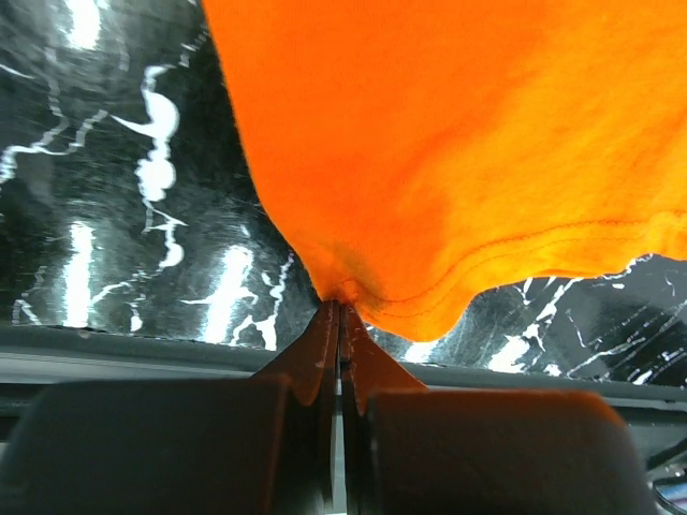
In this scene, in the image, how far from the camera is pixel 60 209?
106 mm

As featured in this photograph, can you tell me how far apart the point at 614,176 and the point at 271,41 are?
0.364 ft

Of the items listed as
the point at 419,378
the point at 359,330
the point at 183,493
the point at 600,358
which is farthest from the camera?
the point at 600,358

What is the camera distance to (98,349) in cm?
15.0

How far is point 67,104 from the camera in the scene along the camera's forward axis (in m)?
0.09

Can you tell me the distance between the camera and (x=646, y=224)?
14.3cm

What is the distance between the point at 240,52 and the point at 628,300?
188 mm

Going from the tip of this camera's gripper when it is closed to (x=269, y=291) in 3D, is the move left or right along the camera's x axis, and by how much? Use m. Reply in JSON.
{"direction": "left", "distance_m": 0.023}

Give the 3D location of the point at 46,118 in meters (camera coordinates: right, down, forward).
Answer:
(-0.066, -0.031, 0.091)

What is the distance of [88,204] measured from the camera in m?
0.11

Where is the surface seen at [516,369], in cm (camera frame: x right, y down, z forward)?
(8.5, 5.4, 20.7)

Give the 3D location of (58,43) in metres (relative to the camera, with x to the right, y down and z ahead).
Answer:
(-0.057, -0.043, 0.083)

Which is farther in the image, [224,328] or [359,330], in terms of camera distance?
[224,328]

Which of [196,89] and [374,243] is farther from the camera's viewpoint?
[374,243]

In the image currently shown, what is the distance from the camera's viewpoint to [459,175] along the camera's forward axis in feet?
0.39

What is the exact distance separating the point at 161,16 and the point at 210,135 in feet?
0.09

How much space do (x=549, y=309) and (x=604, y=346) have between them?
0.06 m

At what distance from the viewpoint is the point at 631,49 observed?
0.344 feet

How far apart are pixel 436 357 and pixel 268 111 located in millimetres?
131

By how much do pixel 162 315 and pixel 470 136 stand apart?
0.360ft

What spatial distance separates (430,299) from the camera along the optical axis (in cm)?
14.7

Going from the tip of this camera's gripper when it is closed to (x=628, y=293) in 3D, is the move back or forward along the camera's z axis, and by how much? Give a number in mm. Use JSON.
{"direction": "forward", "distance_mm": 32}

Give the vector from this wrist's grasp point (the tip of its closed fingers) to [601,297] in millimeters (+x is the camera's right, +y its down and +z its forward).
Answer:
(113, -4, 30)

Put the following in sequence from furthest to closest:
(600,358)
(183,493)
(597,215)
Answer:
(600,358) → (597,215) → (183,493)

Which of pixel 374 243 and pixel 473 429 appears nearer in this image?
pixel 473 429

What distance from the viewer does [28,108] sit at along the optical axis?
0.09 metres

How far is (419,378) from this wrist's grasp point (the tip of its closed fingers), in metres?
0.07
